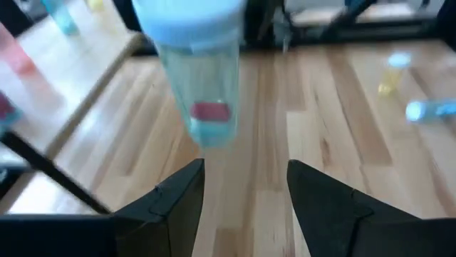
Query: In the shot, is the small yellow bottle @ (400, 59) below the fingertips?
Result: no
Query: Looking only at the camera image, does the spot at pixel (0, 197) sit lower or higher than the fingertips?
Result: lower
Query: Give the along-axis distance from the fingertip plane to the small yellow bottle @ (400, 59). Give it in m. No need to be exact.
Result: about 0.26 m
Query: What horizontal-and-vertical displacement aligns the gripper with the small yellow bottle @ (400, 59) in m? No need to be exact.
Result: right by 0.24 m, up by 0.04 m
